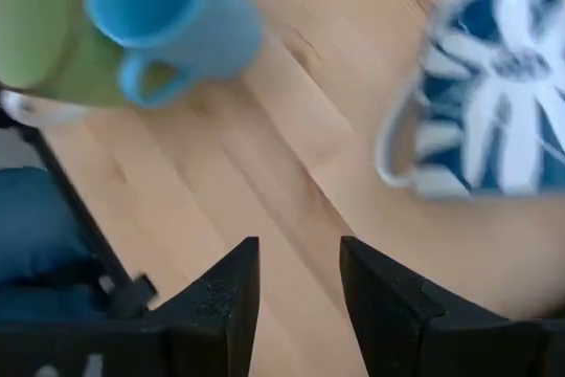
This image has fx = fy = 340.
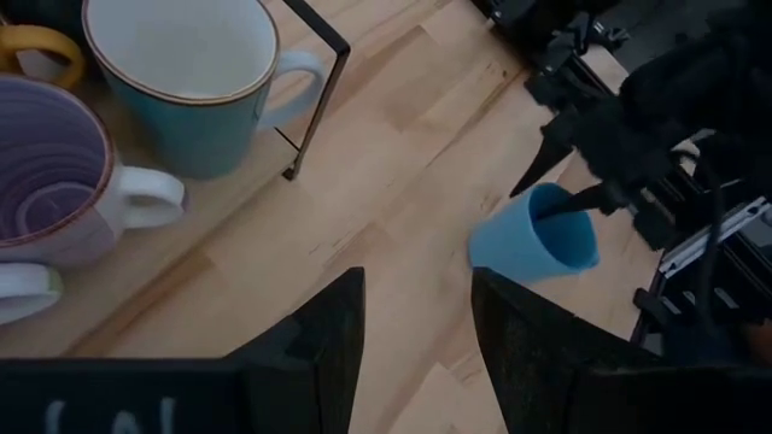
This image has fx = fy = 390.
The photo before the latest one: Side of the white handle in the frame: left.
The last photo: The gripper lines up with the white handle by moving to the left.
